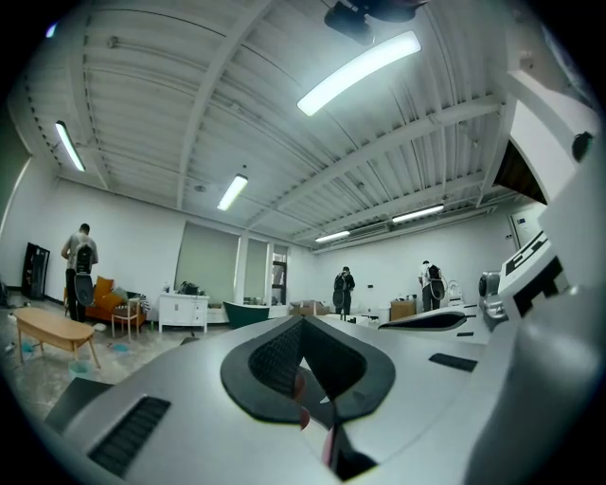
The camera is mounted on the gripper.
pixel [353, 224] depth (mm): 4189
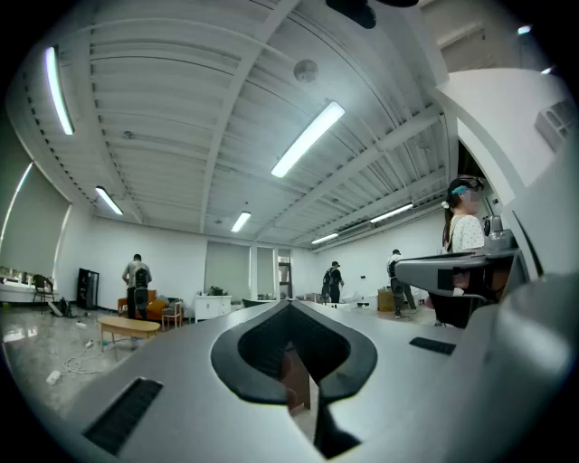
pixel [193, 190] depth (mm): 2325
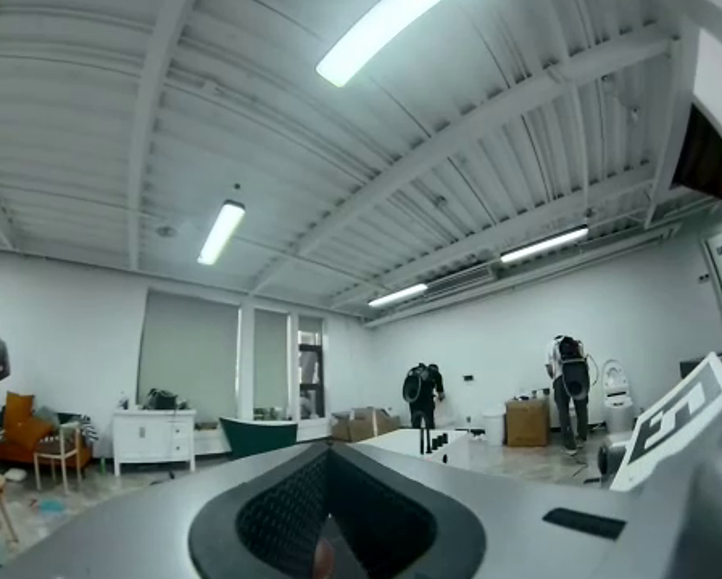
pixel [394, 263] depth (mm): 3926
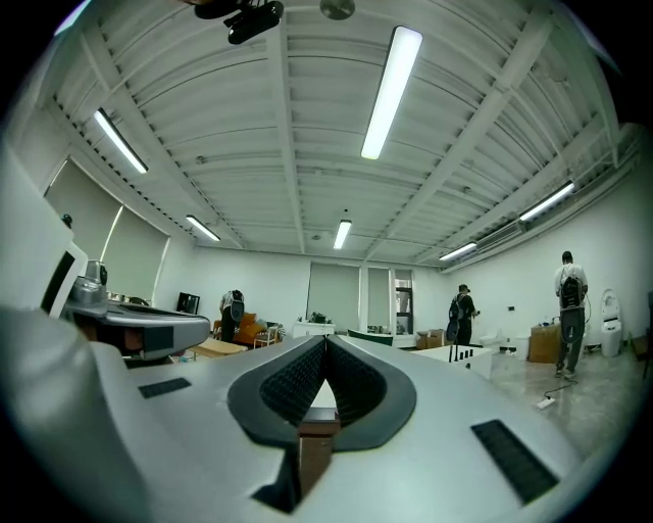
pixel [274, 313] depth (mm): 4051
